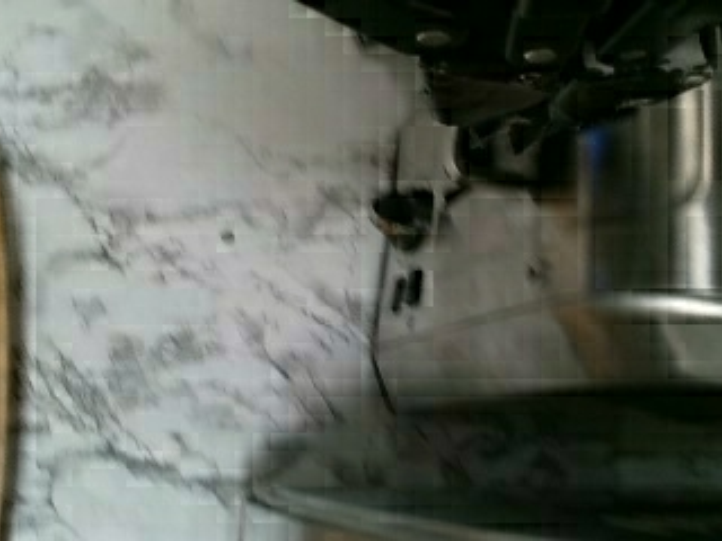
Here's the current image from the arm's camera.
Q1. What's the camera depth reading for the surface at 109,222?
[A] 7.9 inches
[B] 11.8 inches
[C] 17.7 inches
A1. B

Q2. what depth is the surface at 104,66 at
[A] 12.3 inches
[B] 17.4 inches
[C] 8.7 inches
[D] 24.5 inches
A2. A

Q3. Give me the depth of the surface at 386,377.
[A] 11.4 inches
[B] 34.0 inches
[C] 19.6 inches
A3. A

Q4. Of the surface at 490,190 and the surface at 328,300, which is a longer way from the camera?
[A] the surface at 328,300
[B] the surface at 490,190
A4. A

